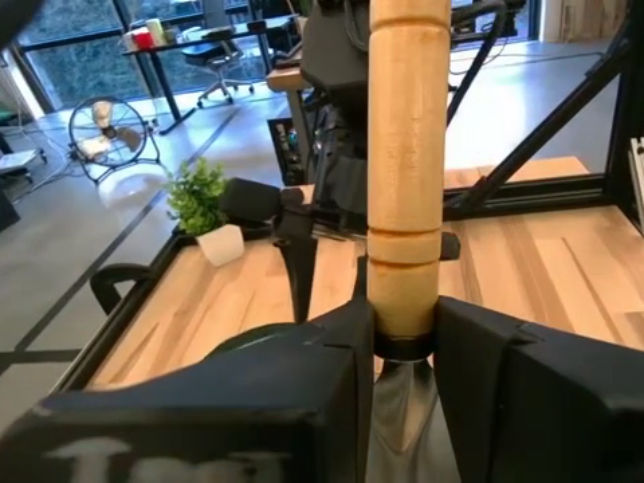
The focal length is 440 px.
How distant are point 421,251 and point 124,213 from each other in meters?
3.259

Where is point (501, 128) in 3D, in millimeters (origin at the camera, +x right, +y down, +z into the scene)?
(1197, -757, 2815)

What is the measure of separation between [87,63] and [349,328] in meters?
5.338

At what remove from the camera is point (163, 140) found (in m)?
3.972

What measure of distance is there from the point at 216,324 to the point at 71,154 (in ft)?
13.005

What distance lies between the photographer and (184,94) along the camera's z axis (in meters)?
4.489

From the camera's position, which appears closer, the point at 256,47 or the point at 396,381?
the point at 396,381

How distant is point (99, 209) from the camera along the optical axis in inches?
125.79

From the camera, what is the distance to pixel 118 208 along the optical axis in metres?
3.132

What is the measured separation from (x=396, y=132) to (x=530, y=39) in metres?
5.168

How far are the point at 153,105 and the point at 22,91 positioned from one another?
1366 millimetres

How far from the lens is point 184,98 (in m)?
4.491

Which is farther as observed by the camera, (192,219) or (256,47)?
(256,47)

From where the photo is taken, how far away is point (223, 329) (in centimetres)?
58.9

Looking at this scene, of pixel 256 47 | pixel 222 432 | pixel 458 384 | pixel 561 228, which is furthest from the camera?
pixel 256 47

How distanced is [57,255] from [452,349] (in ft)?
10.144

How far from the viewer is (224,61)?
4195mm

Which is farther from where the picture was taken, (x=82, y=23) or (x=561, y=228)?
(x=82, y=23)

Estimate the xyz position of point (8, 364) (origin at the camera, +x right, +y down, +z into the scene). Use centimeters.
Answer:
(-133.6, 52.7, 195.0)

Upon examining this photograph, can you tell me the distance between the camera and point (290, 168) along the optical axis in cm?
258.4

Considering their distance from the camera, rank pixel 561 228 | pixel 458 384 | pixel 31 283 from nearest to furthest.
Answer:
1. pixel 458 384
2. pixel 561 228
3. pixel 31 283

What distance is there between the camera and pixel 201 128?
4056 millimetres

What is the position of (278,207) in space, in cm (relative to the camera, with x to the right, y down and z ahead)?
(-3.0, -2.4, 30.5)
